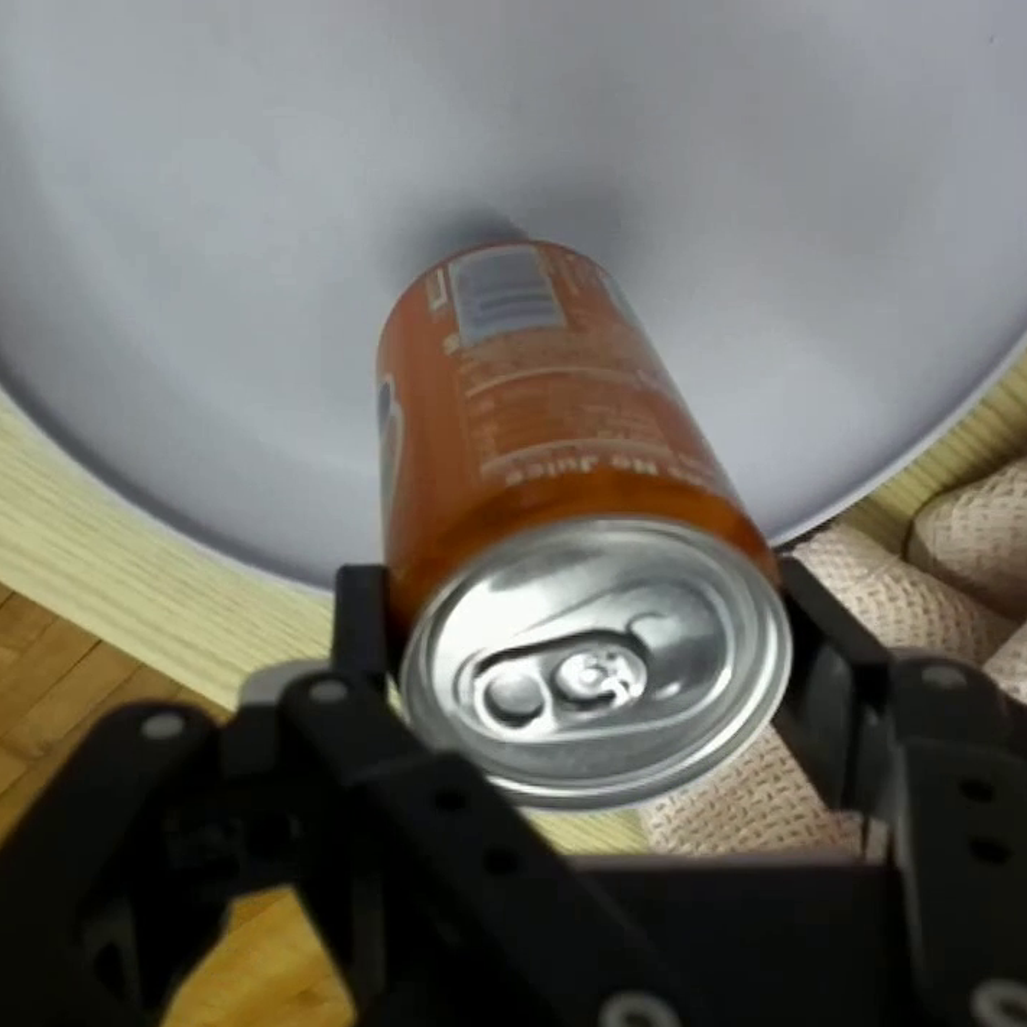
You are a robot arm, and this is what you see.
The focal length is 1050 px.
Edge to edge, how wide is the orange soda can near (588, 608)?
Options: 1.3 inches | 2.0 inches

2.0 inches

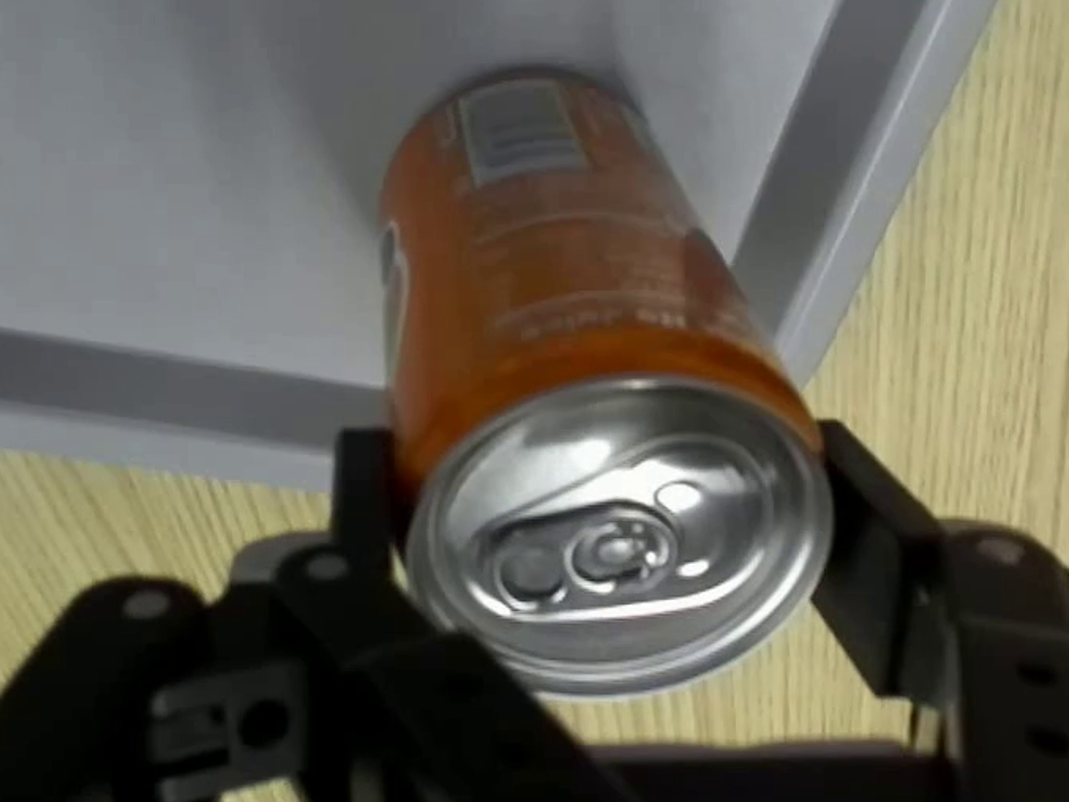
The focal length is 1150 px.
Edge to edge, how wide is the orange can?
Options: 1.2 inches | 2.0 inches

2.0 inches

